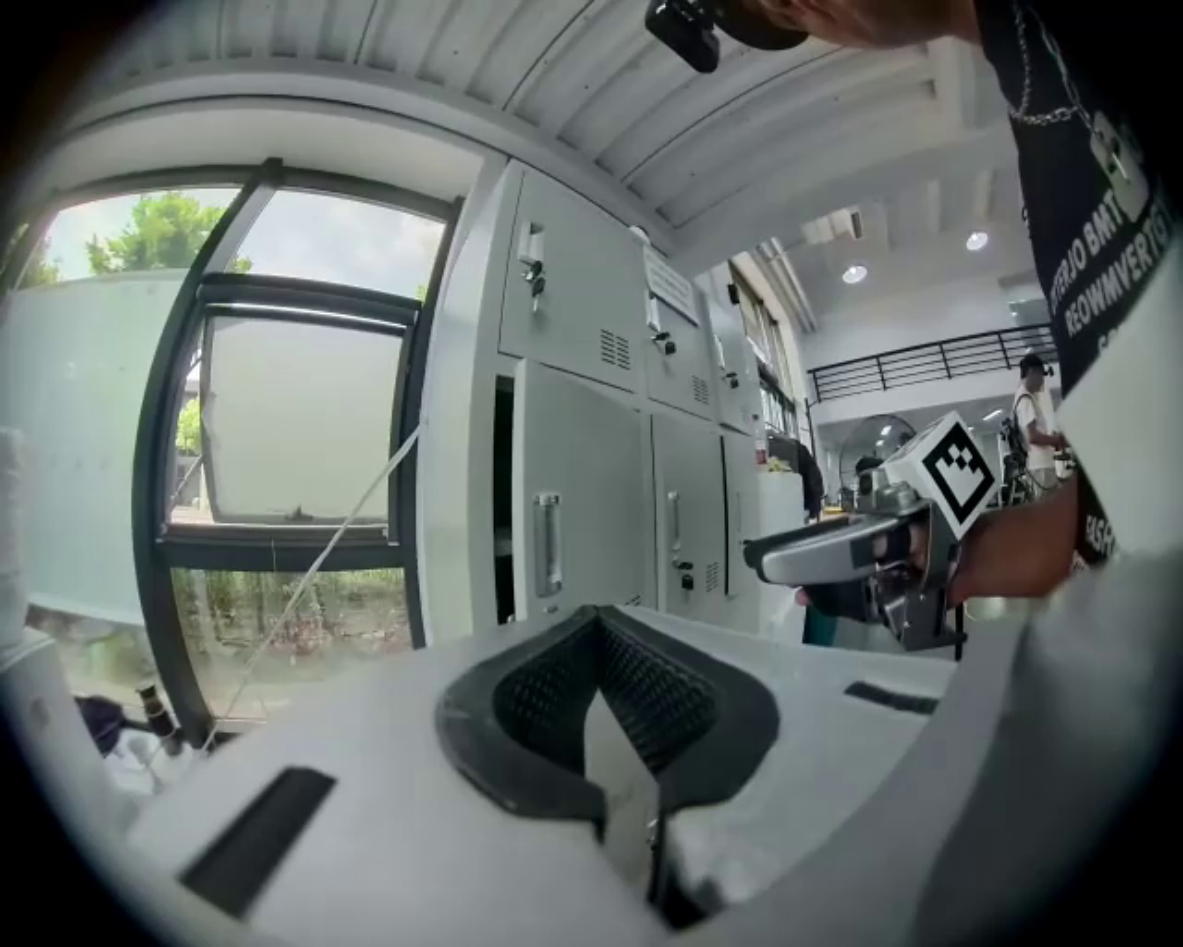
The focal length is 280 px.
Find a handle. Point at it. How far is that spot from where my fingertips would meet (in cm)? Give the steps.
Where the fingertips would meet: pixel (613, 599), depth ≈ 11.0 cm
Handle: pixel (548, 504), depth ≈ 30.1 cm
Forward = object depth - fingertip depth = 30.1 - 11.0 = 19.1 cm
Right of the fingertips ≈ -5.8 cm
Down from the fingertips ≈ -1.7 cm
Straight-line distance = sqrt(forward^2 + right^2 + down^2) = sqrt(19.1^2 + (-5.8)^2 + (-1.7)^2) = 20.0 cm
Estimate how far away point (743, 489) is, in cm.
76.1
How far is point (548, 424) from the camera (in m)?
0.312
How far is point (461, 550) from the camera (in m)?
0.304
